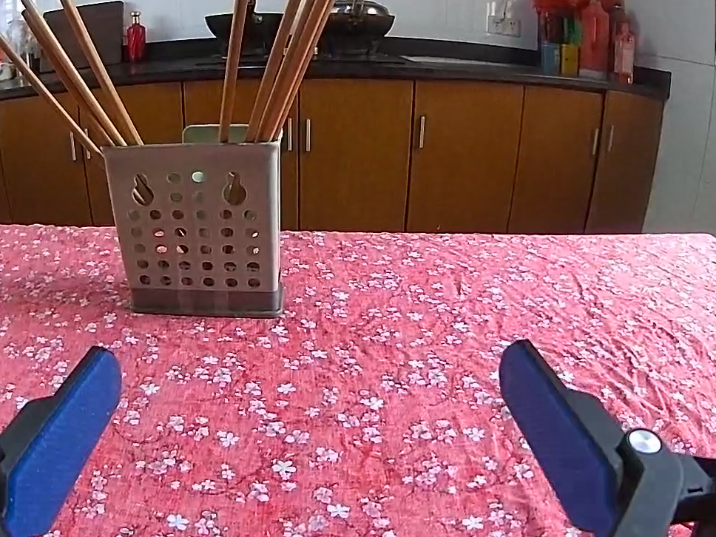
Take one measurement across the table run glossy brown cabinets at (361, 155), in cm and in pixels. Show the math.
True span: about 37.4 cm
Endpoints: (295, 153), (409, 157)
Span in pixels = sqrt((409 - 295)^2 + (157 - 153)^2) = 114 px
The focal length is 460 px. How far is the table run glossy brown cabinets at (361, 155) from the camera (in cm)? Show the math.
Depth = focal length * true span / span in pixels = 460 * 37.4 / 114 = 150.9 cm
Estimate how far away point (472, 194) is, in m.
1.54
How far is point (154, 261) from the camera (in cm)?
33.4
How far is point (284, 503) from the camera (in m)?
0.19
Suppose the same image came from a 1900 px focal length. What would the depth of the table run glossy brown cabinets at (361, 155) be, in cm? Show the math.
Depth = focal length * true span / span in pixels = 1900 * 37.4 / 114 = 623.3 cm
